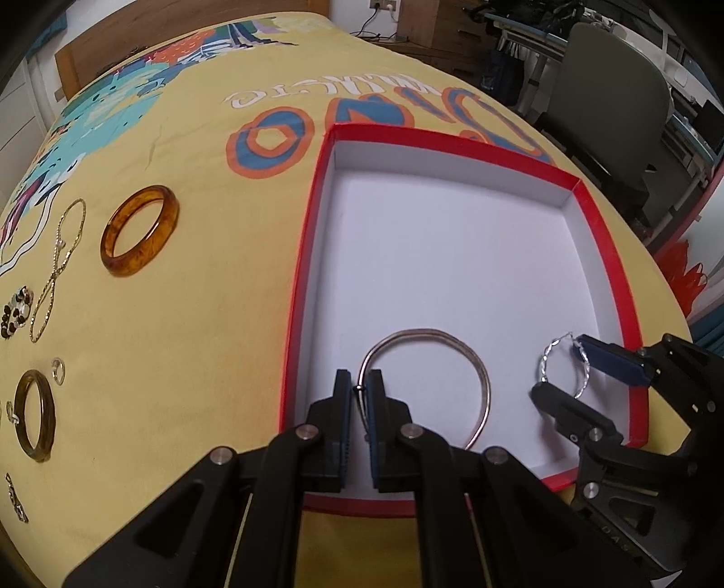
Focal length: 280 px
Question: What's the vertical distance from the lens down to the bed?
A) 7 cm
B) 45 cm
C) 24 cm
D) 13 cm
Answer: D

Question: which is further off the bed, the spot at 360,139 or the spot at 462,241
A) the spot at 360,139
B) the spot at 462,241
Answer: A

